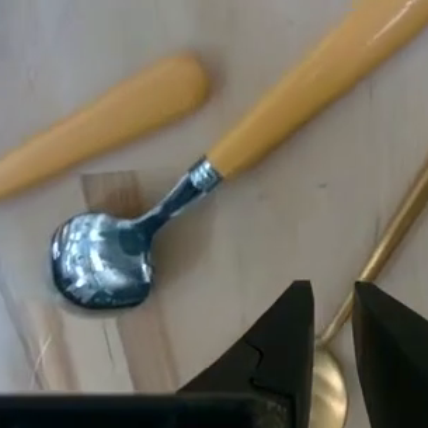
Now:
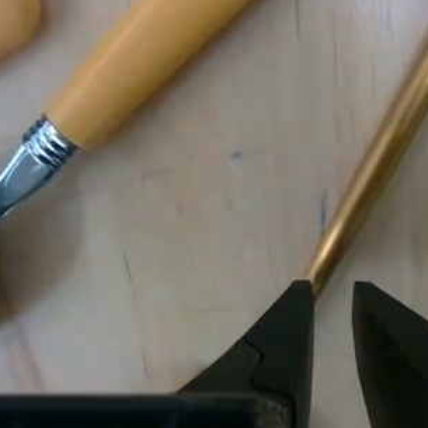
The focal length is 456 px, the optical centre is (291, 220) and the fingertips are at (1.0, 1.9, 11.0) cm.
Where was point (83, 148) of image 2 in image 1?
[225, 177]
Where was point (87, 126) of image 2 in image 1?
[231, 163]
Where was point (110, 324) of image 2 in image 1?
[223, 298]
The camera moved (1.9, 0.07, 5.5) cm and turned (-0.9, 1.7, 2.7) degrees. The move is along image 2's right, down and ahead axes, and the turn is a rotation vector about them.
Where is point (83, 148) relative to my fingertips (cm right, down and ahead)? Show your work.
Same point in image 1: (225, 177)
Lens distortion: small
Corrected for the turn = (225, 177) rotated by (0.9, -1.7, -2.7) degrees = (209, 173)
Disparity in x = 209 - 83 = 126 px
Pixels from centre = 209 - 291 = -82 px
Depth = (focal length · move right - pixels from centre · move ahead) / disparity = (456 · 1.9 - (-82) · 5.5) / 126 = (866.4 - (-451)) / 126 = 1317.4 / 126 = 10.5 cm
Right of the camera = (x - centre x) · depth / focal length = (83 - 291) · 10.5 / 456 = -4.8 cm
Down from the camera = (y - centre y) · depth / focal length = (148 - 220) · 10.5 / 456 = -1.7 cm
From the fingertips = (right, down, depth) - fingertips = (-4.8, -1.7, 10.5) - (1.0, 1.9, 11.0) = (-5.8, -3.6, -0.5) cm
Between the fingers? no
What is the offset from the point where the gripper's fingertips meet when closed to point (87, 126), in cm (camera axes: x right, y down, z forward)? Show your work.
Same point in image 1: (231, 163)
Lens distortion: small
Corrected for the turn = (231, 163) rotated by (0.9, -1.7, -2.7) degrees = (214, 159)
Disparity in x = 214 - 87 = 127 px
Pixels from centre = 214 - 291 = -77 px
Depth = (focal length · move right - pixels from centre · move ahead) / disparity = (456 · 1.9 - (-77) · 5.5) / 127 = (866.4 - (-423.5)) / 127 = 1289.9 / 127 = 10.2 cm
Right of the camera = (x - centre x) · depth / focal length = (87 - 291) · 10.2 / 456 = -4.6 cm
Down from the camera = (y - centre y) · depth / focal length = (126 - 220) · 10.2 / 456 = -2.1 cm
From the fingertips = (right, down, depth) - fingertips = (-4.6, -2.1, 10.2) - (1.0, 1.9, 11.0) = (-5.6, -4.0, -0.8) cm
Between the fingers? no
